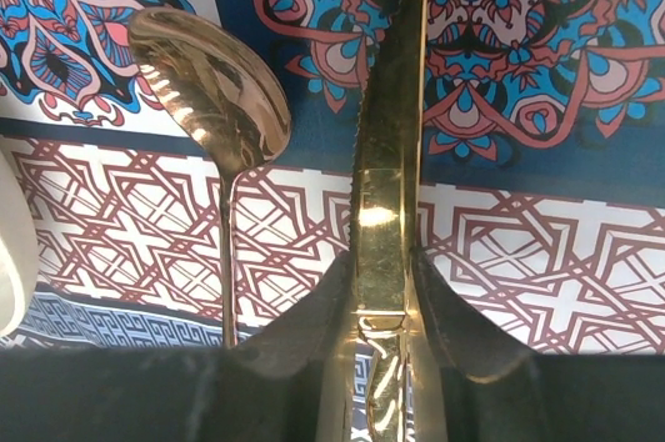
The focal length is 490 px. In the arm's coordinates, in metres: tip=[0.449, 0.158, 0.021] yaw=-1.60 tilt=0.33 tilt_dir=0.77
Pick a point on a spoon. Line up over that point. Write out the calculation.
Spoon: pixel (214, 96)
Going straight down, the gripper lands at: (384, 258)
Gap right in the picture ~ -0.035 m
Gap up in the picture ~ 0.057 m
Picture right, in the arm's axes = (cos(yaw), sin(yaw)) = (cos(-1.60), sin(-1.60)) = (-0.029, -1.000)
Picture up, in the arm's axes = (-sin(yaw), cos(yaw)) = (1.000, -0.029)
Move = gap right * picture right + gap up * picture up = -0.035 * (-0.029, -1.000) + 0.057 * (1.000, -0.029) = (0.058, 0.033) m
Goal = tip + move = (0.449, 0.158) + (0.058, 0.033) = (0.507, 0.191) m
Length of the move = sqrt(0.058**2 + 0.033**2) = 0.067 m
Lined up already (within 0.02 m)? 0.067 >= 0.02, so no
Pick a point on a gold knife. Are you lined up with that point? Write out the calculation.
Gold knife: pixel (390, 134)
Going straight down, the gripper lands at: (384, 258)
Gap right in the picture ~ 0.004 m
Gap up in the picture ~ 0.046 m
Picture right, in the arm's axes = (cos(yaw), sin(yaw)) = (cos(-1.60), sin(-1.60)) = (-0.029, -1.000)
Picture up, in the arm's axes = (-sin(yaw), cos(yaw)) = (1.000, -0.029)
Move = gap right * picture right + gap up * picture up = 0.004 * (-0.029, -1.000) + 0.046 * (1.000, -0.029) = (0.046, -0.005) m
Goal = tip + move = (0.449, 0.158) + (0.046, -0.005) = (0.495, 0.153) m
Length of the move = sqrt(0.046**2 + (-0.005)**2) = 0.046 m
Lined up (within 0.02 m)? 0.046 >= 0.02, so no
